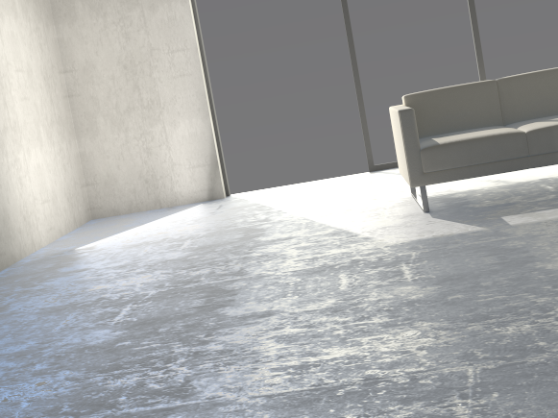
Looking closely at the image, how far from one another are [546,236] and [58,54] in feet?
15.8

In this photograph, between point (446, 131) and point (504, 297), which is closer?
point (504, 297)

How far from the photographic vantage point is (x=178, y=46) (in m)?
7.15

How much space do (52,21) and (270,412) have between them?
18.7 ft

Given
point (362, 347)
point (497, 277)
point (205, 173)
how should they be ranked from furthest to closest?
point (205, 173)
point (497, 277)
point (362, 347)

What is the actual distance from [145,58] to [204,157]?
3.22ft

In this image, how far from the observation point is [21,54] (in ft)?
20.7

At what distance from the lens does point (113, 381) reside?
2.69m

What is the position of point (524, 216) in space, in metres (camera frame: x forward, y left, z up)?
(4.25, -1.20, -0.03)

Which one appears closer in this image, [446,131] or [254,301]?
[254,301]

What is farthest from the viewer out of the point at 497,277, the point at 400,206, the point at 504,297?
the point at 400,206

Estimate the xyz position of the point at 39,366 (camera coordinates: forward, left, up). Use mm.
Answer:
(2999, 848, -559)

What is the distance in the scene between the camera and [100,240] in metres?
5.99

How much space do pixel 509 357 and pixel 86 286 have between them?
257cm

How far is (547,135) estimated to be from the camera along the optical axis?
15.5 ft

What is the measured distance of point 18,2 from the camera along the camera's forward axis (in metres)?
6.40

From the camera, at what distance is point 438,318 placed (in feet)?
9.18

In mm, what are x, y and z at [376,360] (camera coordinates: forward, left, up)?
(2484, -279, -433)

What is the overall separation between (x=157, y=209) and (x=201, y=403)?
504 centimetres

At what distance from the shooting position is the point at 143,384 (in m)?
2.61

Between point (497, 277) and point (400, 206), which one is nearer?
point (497, 277)

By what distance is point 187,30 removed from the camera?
7120mm

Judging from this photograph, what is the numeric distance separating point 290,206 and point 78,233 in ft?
5.80
